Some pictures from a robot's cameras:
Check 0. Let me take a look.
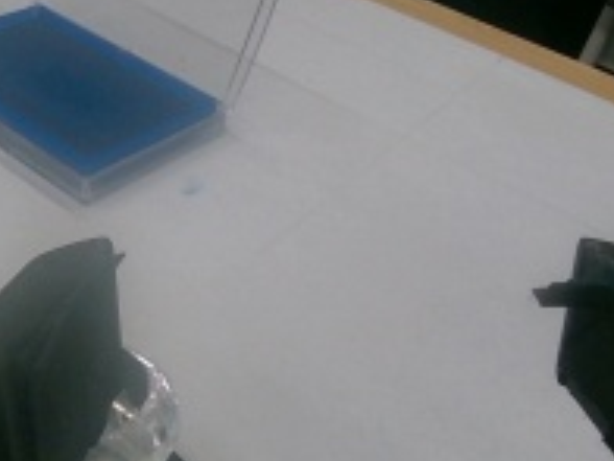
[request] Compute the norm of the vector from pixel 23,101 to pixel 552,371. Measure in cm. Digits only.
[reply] 24.9
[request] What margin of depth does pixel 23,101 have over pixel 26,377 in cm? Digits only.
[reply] 23.7
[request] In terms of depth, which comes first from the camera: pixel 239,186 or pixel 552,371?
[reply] pixel 552,371
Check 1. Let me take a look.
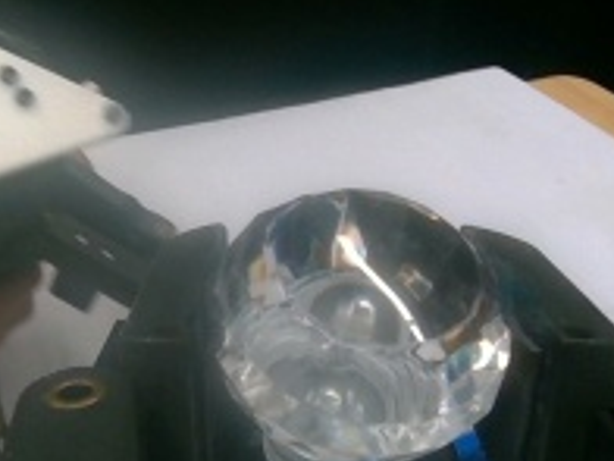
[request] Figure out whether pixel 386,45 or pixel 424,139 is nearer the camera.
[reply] pixel 424,139
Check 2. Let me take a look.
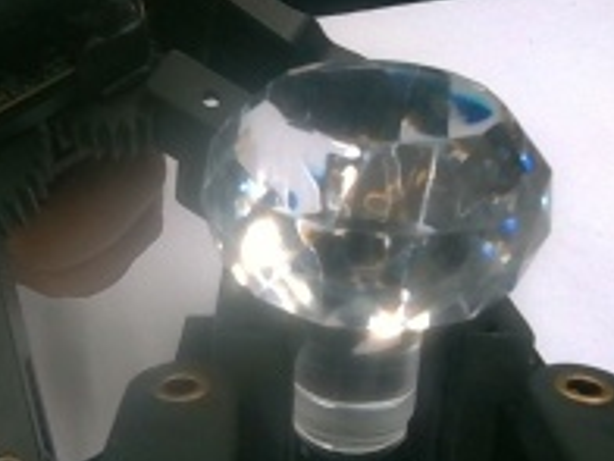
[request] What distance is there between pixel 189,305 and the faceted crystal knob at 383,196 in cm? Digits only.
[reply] 19.0
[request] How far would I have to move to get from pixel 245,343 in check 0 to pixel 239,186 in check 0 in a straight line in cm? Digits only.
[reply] 9.1
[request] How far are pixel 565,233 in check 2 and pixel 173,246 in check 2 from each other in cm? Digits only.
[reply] 16.1
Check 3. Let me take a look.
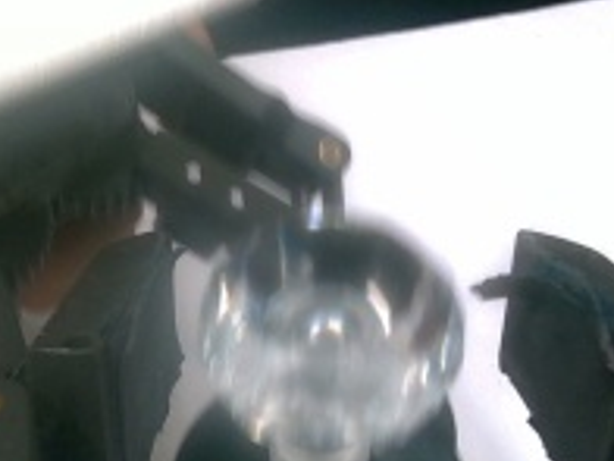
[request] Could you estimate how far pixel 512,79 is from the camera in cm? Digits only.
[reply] 41.9
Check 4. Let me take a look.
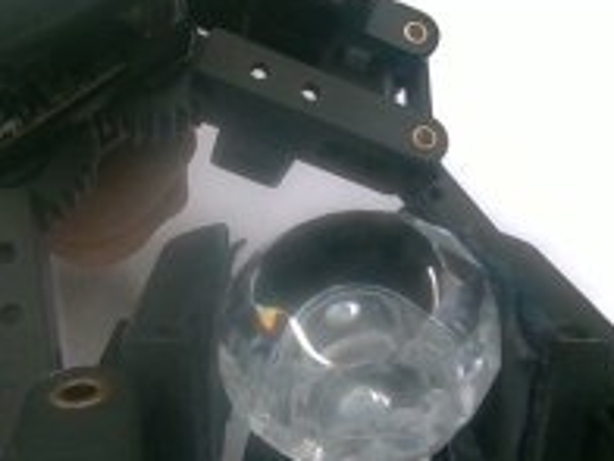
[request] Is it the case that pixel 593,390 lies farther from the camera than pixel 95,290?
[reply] No
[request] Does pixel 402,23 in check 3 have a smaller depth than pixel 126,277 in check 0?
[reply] No
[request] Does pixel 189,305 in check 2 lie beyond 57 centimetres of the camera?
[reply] No
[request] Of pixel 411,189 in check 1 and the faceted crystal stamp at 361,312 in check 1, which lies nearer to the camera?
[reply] faceted crystal stamp at 361,312 in check 1
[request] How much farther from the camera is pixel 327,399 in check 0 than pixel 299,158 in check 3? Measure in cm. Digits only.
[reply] 8.0
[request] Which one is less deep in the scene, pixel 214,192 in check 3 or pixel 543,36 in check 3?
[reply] pixel 214,192 in check 3
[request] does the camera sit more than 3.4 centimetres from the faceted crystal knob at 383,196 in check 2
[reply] Yes
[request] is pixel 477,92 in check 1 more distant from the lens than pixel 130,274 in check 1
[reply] Yes
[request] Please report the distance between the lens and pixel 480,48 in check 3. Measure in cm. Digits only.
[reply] 45.3
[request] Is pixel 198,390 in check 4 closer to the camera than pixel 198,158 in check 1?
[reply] Yes
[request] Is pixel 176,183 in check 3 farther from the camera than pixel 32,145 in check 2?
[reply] Yes
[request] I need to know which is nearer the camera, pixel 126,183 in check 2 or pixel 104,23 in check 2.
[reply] pixel 104,23 in check 2
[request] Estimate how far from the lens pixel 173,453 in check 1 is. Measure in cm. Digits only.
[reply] 7.6
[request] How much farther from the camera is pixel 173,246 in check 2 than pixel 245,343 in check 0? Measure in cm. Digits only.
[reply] 3.8
